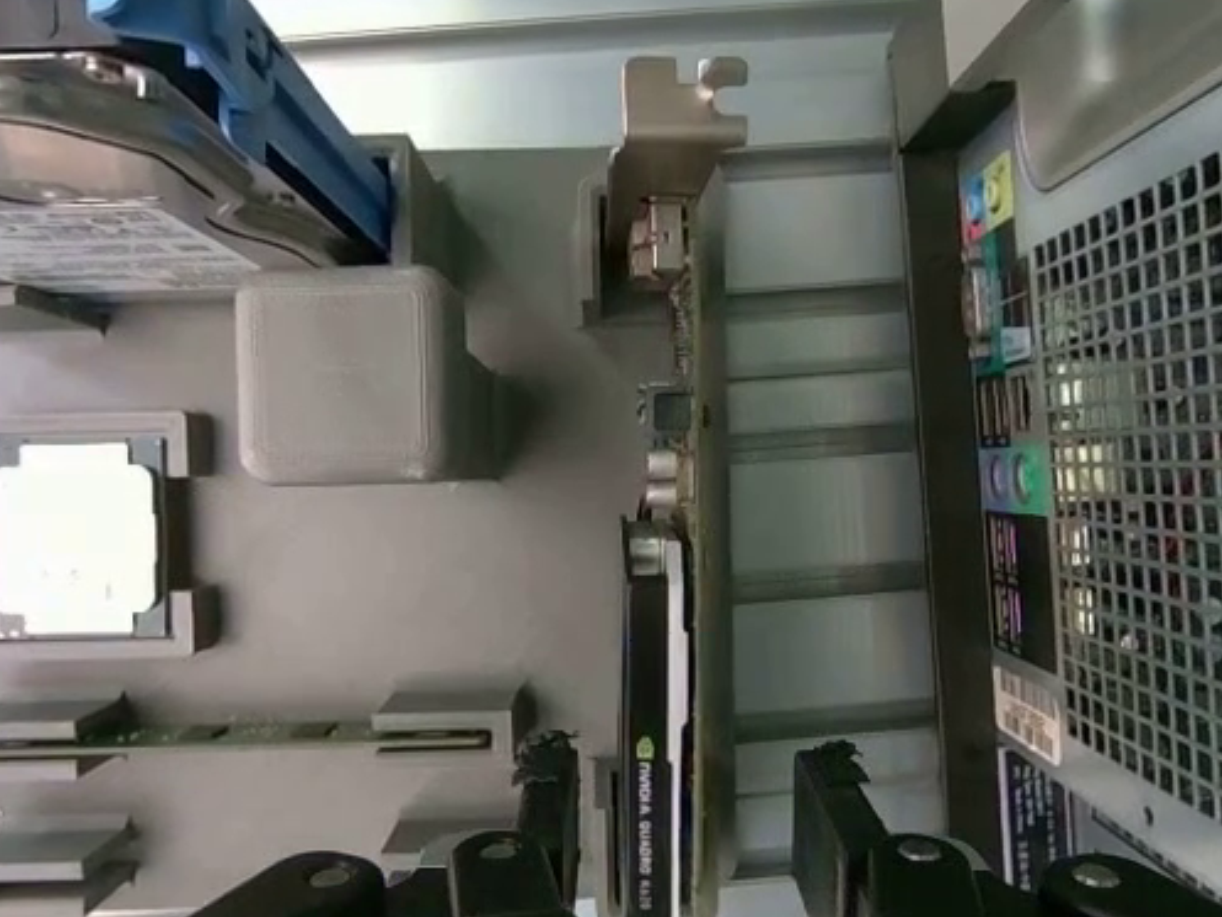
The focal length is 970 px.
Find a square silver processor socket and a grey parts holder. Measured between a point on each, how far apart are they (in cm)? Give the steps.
Square silver processor socket: pixel (87, 505), depth ≈ 25.1 cm
Grey parts holder: pixel (360, 382), depth ≈ 12.7 cm
Offset in the image plane ≈ 10.8 cm
Depth offset = 25.1 - 12.7 = 12.4 cm
Distance = √(offset in the image plane² + depth offset²) = √(10.8² + 12.4²) = 16.4 cm
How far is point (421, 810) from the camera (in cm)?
26.9
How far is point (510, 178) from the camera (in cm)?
26.8
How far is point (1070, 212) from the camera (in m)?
0.198
